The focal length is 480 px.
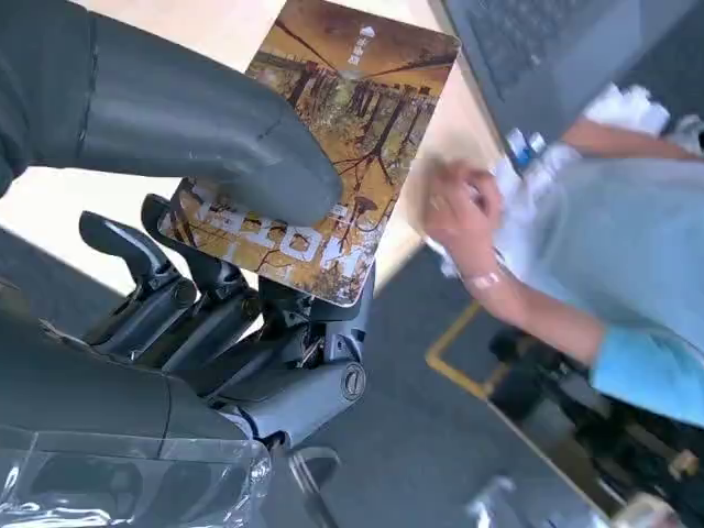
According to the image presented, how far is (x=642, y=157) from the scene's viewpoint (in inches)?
32.04

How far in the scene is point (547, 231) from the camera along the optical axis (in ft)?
2.82

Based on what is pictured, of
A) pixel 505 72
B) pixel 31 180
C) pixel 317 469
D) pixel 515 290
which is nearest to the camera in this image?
pixel 31 180

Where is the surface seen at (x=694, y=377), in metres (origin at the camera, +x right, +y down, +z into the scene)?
(0.444, 0.149, 0.642)

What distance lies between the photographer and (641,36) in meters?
0.54

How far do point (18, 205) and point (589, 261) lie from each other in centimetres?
78.1

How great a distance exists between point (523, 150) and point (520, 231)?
14.32 inches

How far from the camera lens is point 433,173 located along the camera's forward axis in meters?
0.51

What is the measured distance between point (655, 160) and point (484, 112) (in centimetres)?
46.4

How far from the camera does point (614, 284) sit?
0.76 meters

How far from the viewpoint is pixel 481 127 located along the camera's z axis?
0.51 meters

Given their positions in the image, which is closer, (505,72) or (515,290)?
(505,72)

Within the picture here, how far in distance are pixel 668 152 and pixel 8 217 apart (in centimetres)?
92.0

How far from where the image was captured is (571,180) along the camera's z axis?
84.5 cm

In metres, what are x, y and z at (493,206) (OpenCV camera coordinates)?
(0.145, -0.059, 0.501)

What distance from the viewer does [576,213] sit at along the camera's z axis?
82.0 cm

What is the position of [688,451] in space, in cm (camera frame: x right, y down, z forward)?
(116.6, 65.4, 171.5)

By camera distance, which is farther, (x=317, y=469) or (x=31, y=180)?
(x=317, y=469)

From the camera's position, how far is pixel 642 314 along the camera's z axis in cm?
72.7

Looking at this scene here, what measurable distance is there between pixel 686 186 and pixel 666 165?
59 millimetres

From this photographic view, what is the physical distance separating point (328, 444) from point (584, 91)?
1811 mm

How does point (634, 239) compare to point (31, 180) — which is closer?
point (31, 180)

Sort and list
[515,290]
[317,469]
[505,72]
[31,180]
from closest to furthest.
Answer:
[31,180] → [505,72] → [515,290] → [317,469]
